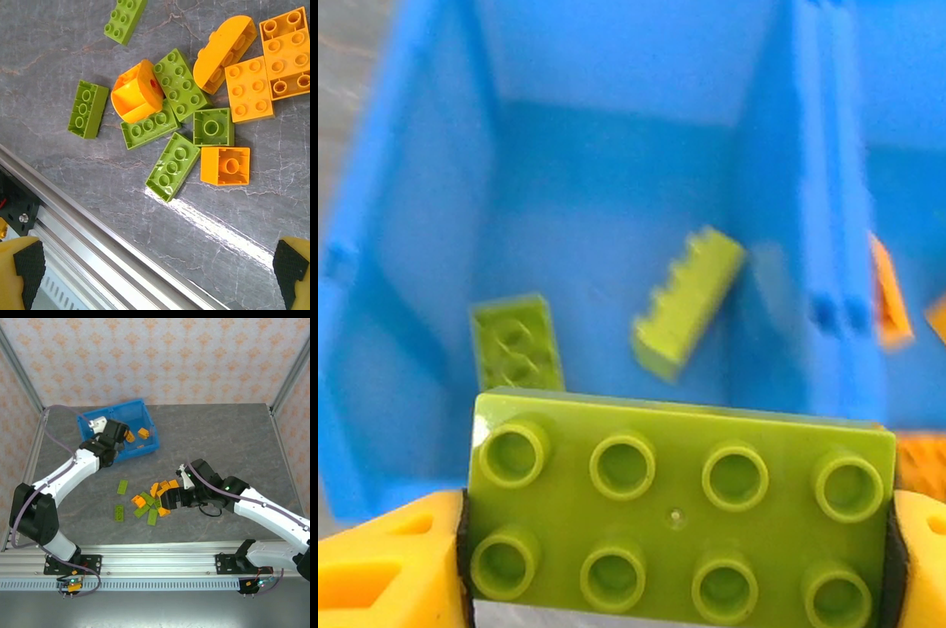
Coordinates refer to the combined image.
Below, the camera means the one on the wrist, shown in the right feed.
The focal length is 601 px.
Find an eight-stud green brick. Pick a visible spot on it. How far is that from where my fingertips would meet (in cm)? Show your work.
Where the fingertips would meet: at (676, 532), depth ≈ 9.4 cm
Eight-stud green brick: at (680, 477), depth ≈ 8.4 cm
Ahead = object depth − fingertip depth = 8.4 − 9.4 = -1.0 cm
Right of the fingertips ≈ 0.0 cm
Down from the fingertips ≈ -1.1 cm
Straight-line distance = √(ahead² + right² + down²) = √((-1.0)² + 0.0² + (-1.1)²) = 1.5 cm
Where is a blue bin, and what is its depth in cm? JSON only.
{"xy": [369, 203], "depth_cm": 17.5}
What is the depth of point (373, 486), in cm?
19.1
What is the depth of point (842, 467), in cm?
8.3
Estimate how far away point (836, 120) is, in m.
0.208
